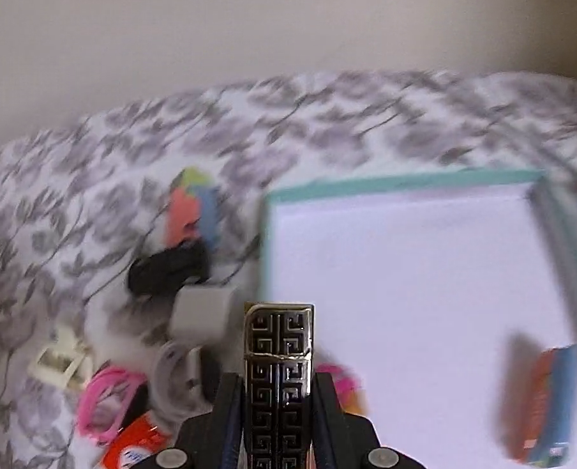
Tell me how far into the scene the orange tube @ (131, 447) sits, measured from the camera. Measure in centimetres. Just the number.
21.1
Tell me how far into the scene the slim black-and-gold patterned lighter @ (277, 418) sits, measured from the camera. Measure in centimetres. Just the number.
10.6
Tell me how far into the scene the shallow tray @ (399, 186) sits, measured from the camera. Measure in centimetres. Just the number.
29.8
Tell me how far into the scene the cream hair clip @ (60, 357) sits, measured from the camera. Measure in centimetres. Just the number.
26.3
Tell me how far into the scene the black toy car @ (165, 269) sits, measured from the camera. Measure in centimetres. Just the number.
28.8
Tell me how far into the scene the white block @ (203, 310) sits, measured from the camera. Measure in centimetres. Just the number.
26.0
